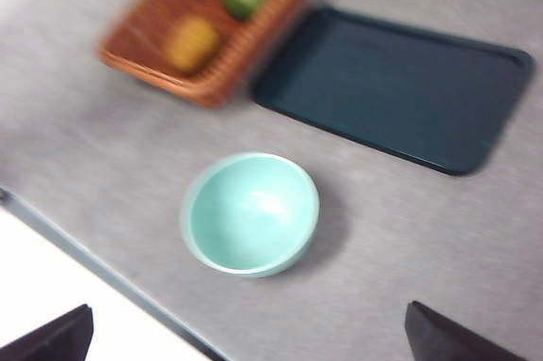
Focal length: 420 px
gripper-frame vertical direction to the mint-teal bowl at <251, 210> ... down
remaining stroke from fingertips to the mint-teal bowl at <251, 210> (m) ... 0.29
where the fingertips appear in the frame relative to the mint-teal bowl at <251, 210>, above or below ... below
